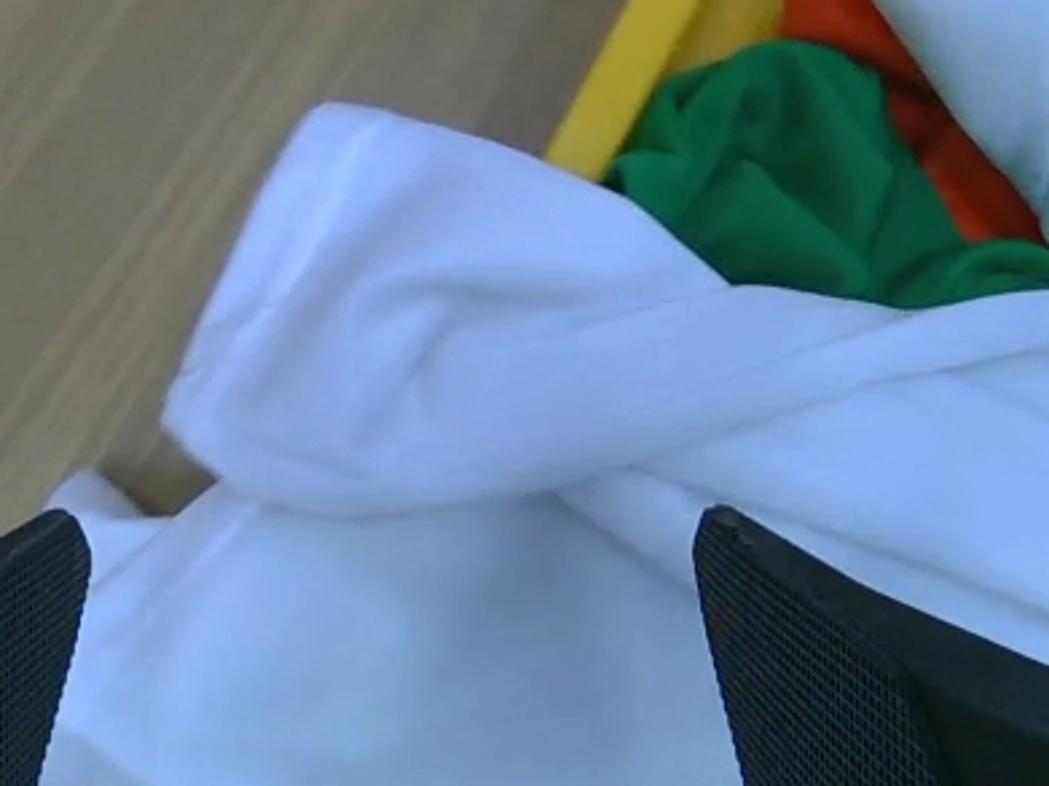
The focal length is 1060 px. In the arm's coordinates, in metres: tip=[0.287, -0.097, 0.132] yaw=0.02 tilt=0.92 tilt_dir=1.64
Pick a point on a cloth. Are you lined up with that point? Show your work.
Cloth: pixel (827, 12)
Spot straight below the gripper: (403, 518)
Gap right in the image ≈ 0.091 m
Gap up in the image ≈ 0.107 m
Image right, in the arm's axes = (cos(yaw), sin(yaw)) = (cos(0.02), sin(0.02)) = (1.000, 0.020)
Image up, in the arm's axes = (-sin(yaw), cos(yaw)) = (-0.020, 1.000)
Move = gap right · image right + gap up · image up = 0.091 · (1.000, 0.020) + 0.107 · (-0.020, 1.000) = (0.089, 0.109) m
Target = tip + move = (0.287, -0.097) + (0.089, 0.109) = (0.376, 0.012) m
Length of the move = √(0.089² + 0.109²) = 0.141 m
Lined up (within 0.02 m)? 0.141 ≥ 0.02, so no
